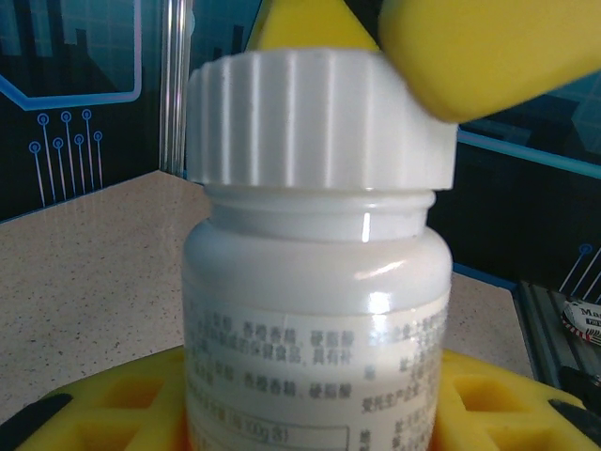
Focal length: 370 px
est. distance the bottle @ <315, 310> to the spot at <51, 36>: 0.645 meters
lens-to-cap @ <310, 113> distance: 0.040 meters
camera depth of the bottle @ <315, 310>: 0.042 meters
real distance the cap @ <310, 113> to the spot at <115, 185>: 0.714 meters
